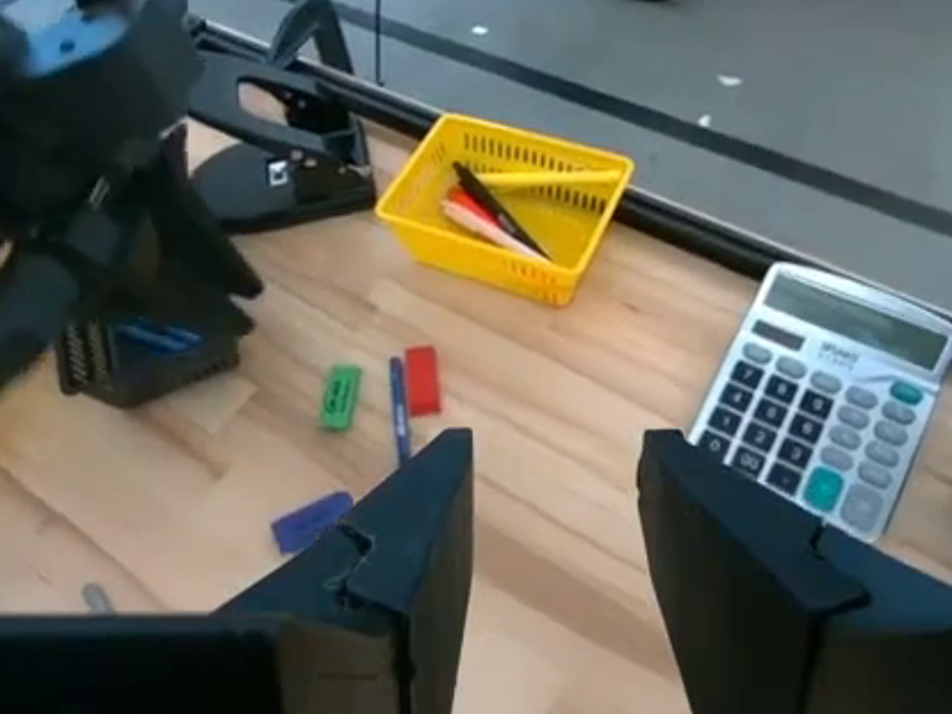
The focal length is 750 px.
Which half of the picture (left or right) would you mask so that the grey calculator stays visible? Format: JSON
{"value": "left"}
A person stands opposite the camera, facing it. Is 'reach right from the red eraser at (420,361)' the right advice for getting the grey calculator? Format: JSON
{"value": "no"}
